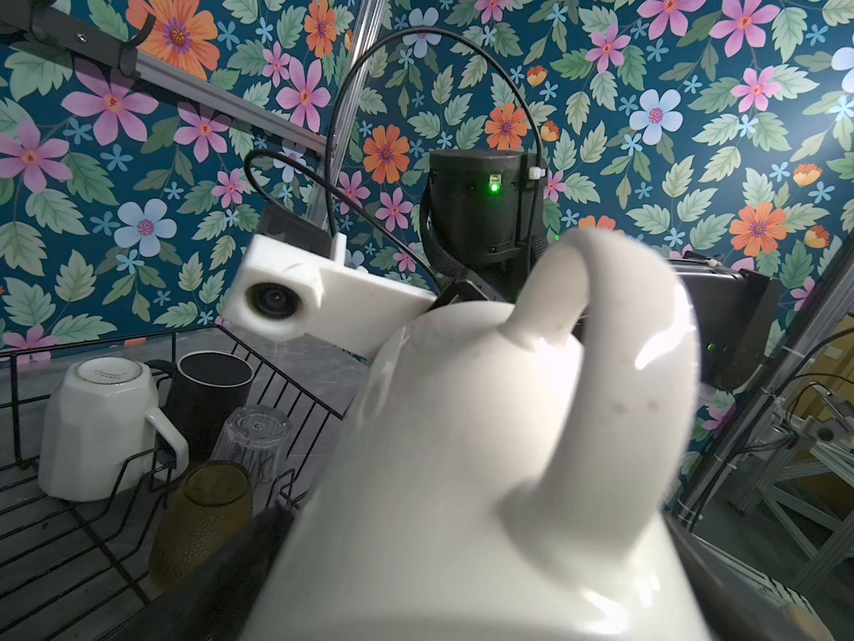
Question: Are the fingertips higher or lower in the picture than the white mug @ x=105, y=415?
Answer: lower

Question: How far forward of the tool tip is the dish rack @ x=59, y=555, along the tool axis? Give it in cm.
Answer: about 13.7cm

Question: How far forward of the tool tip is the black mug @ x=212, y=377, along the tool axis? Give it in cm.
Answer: about 28.9cm

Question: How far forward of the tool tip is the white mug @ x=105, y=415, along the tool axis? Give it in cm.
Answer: about 19.7cm

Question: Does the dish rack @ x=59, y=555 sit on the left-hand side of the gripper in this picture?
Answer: yes

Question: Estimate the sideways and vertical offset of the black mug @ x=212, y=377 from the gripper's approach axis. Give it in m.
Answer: left 0.287m, down 0.149m

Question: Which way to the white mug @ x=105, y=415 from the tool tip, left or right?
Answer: left

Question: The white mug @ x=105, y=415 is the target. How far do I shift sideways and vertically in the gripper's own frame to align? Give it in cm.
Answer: left 31.9cm, down 12.4cm

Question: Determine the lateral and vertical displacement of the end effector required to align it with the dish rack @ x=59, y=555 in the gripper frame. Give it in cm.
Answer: left 35.0cm, down 21.9cm

